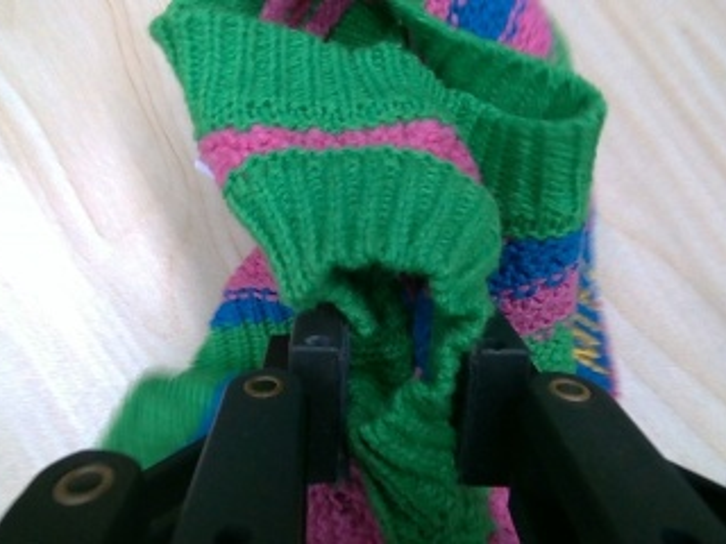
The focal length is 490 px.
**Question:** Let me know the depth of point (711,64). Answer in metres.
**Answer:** 0.169 m

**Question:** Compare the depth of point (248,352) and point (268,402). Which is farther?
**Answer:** point (248,352)

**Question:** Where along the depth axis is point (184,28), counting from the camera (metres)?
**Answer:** 0.088 m

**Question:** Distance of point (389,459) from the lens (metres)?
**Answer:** 0.080 m

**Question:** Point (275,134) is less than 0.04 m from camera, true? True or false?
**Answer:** false

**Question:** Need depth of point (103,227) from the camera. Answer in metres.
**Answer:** 0.135 m

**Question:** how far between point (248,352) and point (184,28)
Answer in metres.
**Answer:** 0.063 m

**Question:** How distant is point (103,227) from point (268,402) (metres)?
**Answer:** 0.096 m

